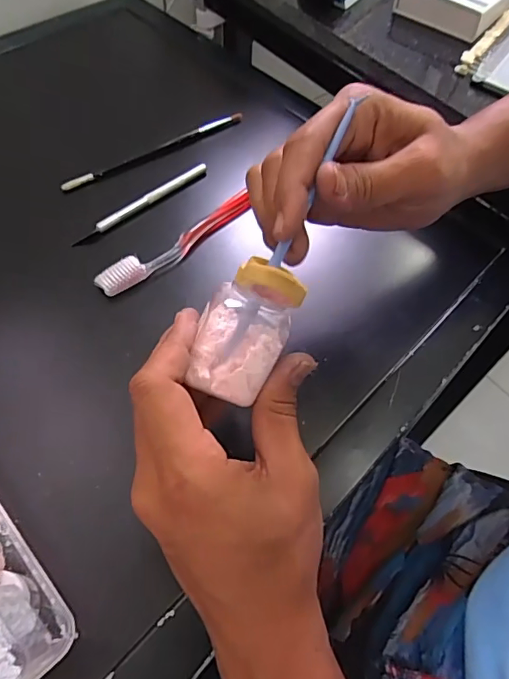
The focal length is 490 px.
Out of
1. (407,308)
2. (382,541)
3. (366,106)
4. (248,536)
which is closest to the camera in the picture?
(248,536)

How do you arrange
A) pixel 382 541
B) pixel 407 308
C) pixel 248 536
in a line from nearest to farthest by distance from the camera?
pixel 248 536, pixel 382 541, pixel 407 308

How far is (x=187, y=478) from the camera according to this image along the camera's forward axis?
209 mm

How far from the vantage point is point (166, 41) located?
565 mm

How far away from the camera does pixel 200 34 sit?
0.581 metres

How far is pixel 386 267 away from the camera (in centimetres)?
49.5

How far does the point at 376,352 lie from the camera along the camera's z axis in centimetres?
54.5

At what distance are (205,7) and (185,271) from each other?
37.0 cm

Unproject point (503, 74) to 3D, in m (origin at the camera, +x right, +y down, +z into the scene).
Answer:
(0.219, -0.232, 0.417)

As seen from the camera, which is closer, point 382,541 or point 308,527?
point 308,527

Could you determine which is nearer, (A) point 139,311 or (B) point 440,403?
(A) point 139,311

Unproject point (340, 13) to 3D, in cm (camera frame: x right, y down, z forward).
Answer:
(8.6, -32.6, 47.8)

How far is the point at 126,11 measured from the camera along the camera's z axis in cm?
58.2

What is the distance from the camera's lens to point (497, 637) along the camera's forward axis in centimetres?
29.9

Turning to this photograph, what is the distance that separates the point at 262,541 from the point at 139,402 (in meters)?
0.081

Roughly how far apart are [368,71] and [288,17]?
4.56 inches

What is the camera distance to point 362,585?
0.409 meters

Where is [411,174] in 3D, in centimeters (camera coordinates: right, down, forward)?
(8.1, -8.5, 24.8)

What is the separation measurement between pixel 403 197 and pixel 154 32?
46.8cm

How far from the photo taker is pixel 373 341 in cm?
54.1

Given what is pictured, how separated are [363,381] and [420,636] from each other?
0.256 meters

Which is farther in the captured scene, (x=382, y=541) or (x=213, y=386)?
(x=382, y=541)

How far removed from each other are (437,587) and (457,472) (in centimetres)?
11.5
